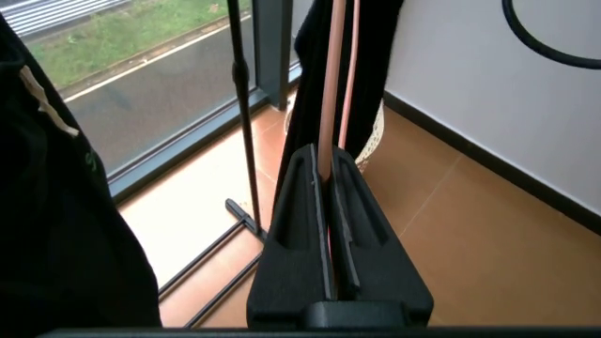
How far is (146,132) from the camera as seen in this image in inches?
48.65

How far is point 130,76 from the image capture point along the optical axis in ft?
3.44

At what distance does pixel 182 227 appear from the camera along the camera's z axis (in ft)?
3.88

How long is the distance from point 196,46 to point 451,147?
1.28 meters

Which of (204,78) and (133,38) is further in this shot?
(204,78)

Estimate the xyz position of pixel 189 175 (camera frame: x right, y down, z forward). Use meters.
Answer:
(-0.462, 0.033, 1.321)

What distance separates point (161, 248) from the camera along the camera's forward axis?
44.40 inches

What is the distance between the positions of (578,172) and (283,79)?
1308mm

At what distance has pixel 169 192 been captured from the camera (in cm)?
125.8

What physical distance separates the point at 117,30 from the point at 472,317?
152.2 cm

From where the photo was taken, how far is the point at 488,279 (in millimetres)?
1167

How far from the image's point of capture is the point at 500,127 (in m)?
1.35

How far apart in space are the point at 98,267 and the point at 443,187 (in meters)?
1.38

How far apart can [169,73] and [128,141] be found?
0.31m

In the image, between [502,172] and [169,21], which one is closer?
[169,21]

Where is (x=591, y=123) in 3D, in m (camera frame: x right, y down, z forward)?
(1.080, -0.160, 1.113)

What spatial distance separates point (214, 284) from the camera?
1086 millimetres

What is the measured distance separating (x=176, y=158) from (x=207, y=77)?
1.217 feet

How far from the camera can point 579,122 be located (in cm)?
113.6

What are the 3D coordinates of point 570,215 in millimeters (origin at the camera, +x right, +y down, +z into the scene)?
(1209, 214, 1336)
